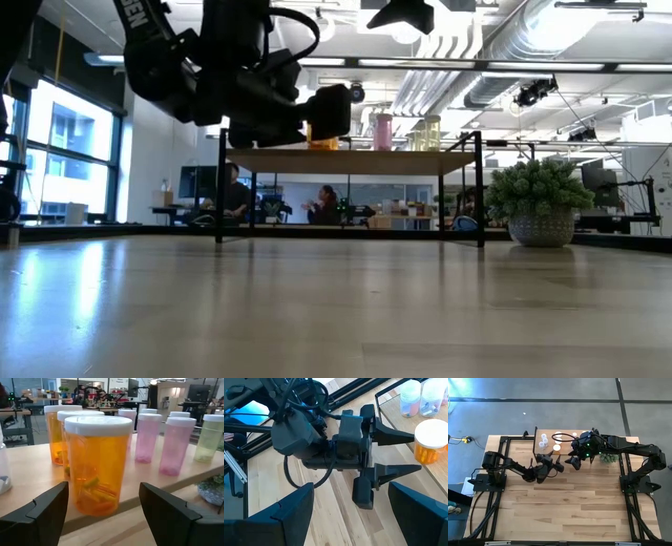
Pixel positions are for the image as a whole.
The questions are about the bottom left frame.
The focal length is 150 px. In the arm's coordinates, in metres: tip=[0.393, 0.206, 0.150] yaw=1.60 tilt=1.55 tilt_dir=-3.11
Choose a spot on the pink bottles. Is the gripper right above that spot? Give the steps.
Pink bottles: at (147, 436)
Going straight down, the gripper lands at: (107, 489)
Error right in the image ≈ 0.057 m
Error up in the image ≈ 0.094 m
Image right, in the arm's axes = (cos(yaw), sin(yaw)) = (cos(1.60), sin(1.60)) = (-0.029, 1.000)
Image up, in the arm's axes = (-sin(yaw), cos(yaw)) = (-1.000, -0.029)
Move = error right × image right + error up × image up = 0.057 × (-0.029, 1.000) + 0.094 × (-1.000, -0.029) = (-0.096, 0.054) m
Target = tip + move = (0.393, 0.206) + (-0.096, 0.054) = (0.297, 0.260) m
Length of the move = √((-0.096)² + 0.054²) = 0.110 m
Lined up (within 0.02 m)? 0.110 ≥ 0.02, so no
